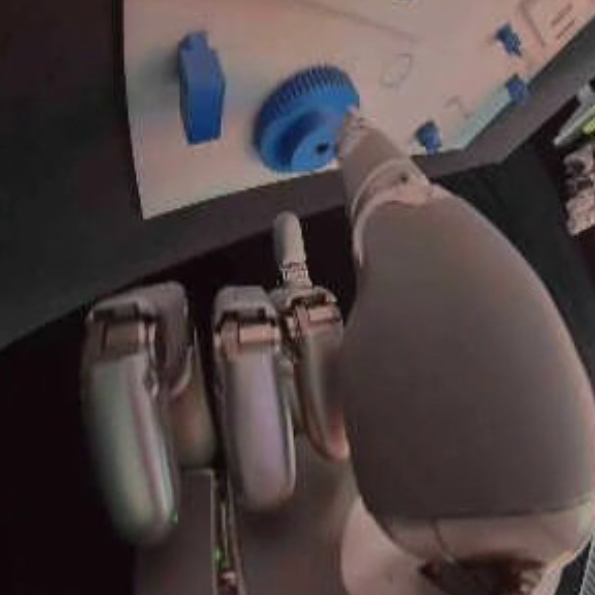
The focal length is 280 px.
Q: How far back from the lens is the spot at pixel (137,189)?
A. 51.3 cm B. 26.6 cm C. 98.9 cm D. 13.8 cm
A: D.
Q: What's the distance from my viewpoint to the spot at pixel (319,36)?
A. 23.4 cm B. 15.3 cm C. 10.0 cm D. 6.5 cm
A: C.
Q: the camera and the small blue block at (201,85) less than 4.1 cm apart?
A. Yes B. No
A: B.
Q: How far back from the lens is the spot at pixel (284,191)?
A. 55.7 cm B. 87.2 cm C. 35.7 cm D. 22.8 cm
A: D.
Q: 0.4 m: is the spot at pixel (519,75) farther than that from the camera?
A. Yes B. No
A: B.
